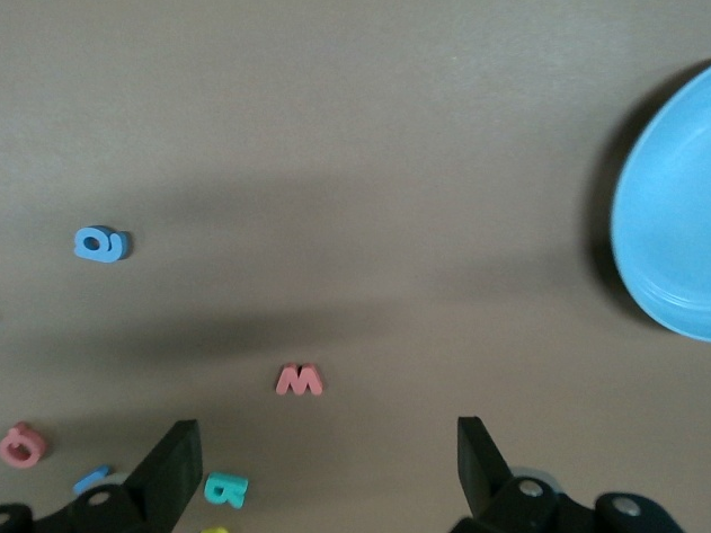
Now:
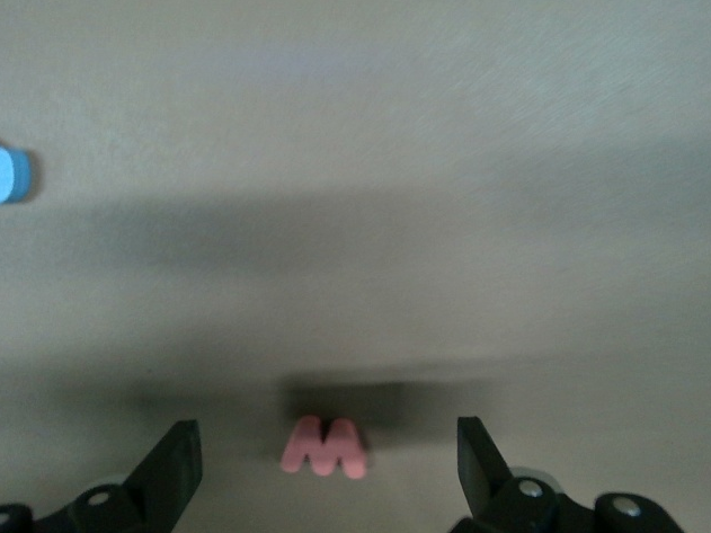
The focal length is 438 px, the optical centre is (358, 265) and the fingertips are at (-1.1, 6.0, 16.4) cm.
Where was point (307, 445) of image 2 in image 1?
[290, 378]
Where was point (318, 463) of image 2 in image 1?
[297, 389]
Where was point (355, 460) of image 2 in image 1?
[316, 384]
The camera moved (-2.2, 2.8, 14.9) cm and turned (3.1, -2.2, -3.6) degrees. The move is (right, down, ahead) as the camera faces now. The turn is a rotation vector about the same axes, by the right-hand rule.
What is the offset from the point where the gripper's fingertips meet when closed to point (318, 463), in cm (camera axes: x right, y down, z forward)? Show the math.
Match in image 1: (297, 389)
Lens distortion: small
Corrected for the turn = (297, 389) rotated by (-3.1, 2.2, 3.6) degrees = (305, 411)
Disparity in y = 411 − 463 = -52 px
Pixels from centre = 411 − 265 = 146 px
Depth = (focal length × move down − pixels from centre × move ahead) ÷ disparity = (438 × 2.8 − 146 × 14.9) ÷ (-52) = (1226.4 − 2175.4) ÷ (-52) = -949 ÷ (-52) = 18.2 cm
Right of the camera = (x − centre x) × depth ÷ focal length = (318 − 358) × 18.2 ÷ 438 = -1.7 cm
Down from the camera = (y − centre y) × depth ÷ focal length = (463 − 265) × 18.2 ÷ 438 = 8.2 cm
Offset = (right, down, depth) − fingertips = (-1.7, 8.2, 18.2) − (-1.1, 6.0, 16.4) = (-0.6, 2.2, 1.8) cm
Between the fingers? no
